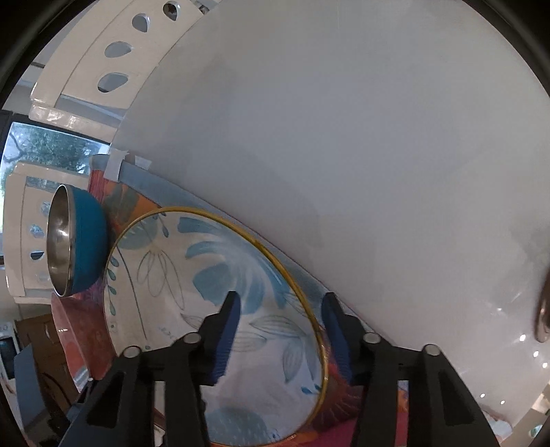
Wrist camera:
**Let me know the depth of the spot at x=431, y=269.
[a] 10.9 inches
[b] 2.3 inches
[c] 3.8 inches
[d] 6.5 inches**
c

**Please report the distance between the lens and the spot at x=313, y=272.
[a] 4.5 inches
[b] 2.8 inches**
a

**Please tell me the depth of the spot at x=320, y=95 as seen from the camera.
[a] 4.5 inches
[b] 2.2 inches**
a

**which is deeper the spot at x=149, y=205 or the spot at x=428, y=149
[a] the spot at x=428, y=149
[b] the spot at x=149, y=205**
b

**What's the depth to the spot at x=304, y=323?
[a] 3.0 inches
[b] 4.4 inches
[c] 6.3 inches
[d] 9.1 inches**
b

**Distance of the spot at x=331, y=202 from the lens?
[a] 4.5 inches
[b] 7.1 inches**
a

